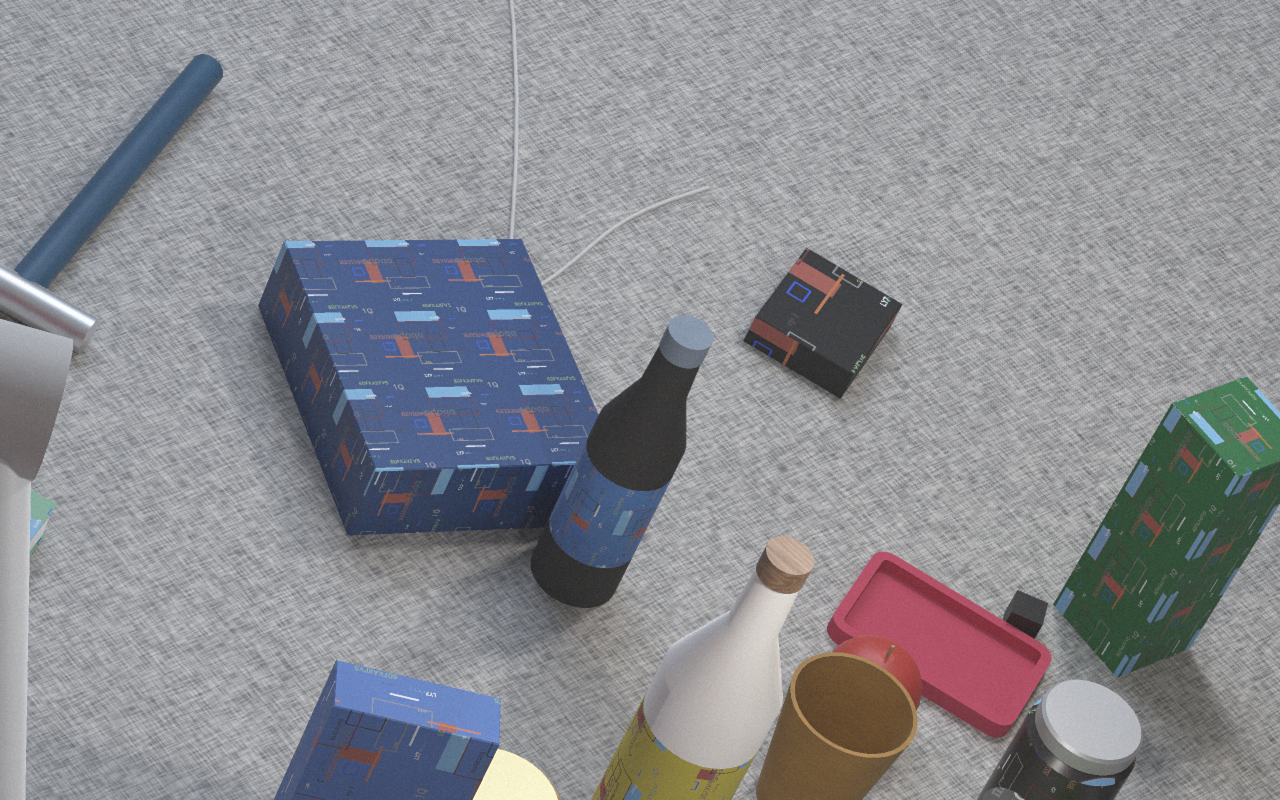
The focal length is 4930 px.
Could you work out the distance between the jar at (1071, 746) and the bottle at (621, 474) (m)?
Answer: 0.33 m
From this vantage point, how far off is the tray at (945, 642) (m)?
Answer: 3.31 m
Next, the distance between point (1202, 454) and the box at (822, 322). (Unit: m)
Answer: 0.34 m
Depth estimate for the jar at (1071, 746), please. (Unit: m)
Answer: 3.08 m
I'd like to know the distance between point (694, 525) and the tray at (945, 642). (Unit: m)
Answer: 0.19 m
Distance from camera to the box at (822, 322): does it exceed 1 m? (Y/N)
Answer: Y
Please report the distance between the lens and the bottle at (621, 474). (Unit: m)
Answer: 3.13 m
